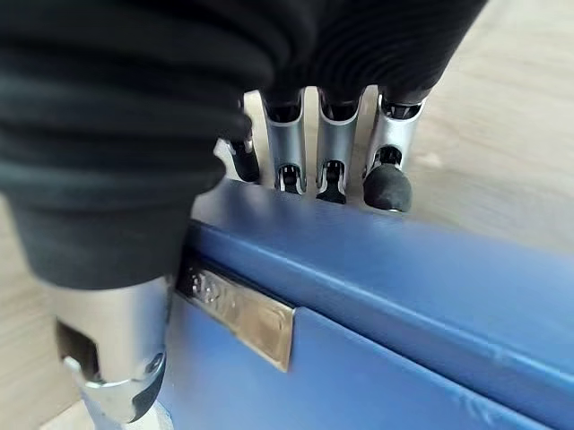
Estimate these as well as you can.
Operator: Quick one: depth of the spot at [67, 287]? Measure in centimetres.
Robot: Approximately 6.1 cm.
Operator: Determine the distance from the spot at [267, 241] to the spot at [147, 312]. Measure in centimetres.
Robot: About 3.5 cm.
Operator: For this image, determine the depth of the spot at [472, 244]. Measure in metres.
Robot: 0.086 m from the camera.
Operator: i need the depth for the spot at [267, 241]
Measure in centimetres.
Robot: I'd estimate 7.2 cm.
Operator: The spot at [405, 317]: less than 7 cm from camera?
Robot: Yes
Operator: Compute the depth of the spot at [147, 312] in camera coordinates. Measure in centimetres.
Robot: It's roughly 7.0 cm from the lens.
